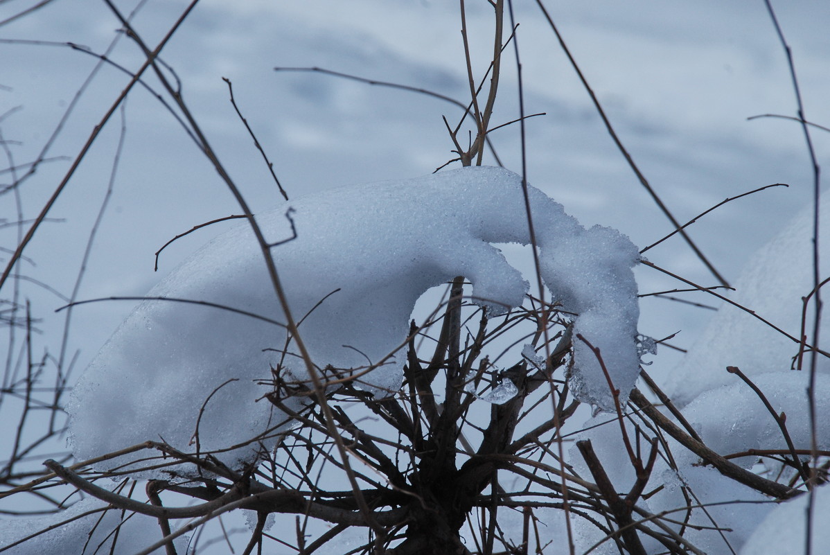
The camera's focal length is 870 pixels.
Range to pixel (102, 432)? Pixel (102, 432) sits about 760 mm away.
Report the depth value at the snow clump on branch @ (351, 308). Around 749 mm.
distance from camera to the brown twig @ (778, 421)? Depth: 764 mm.
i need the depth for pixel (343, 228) About 742 mm from the camera.
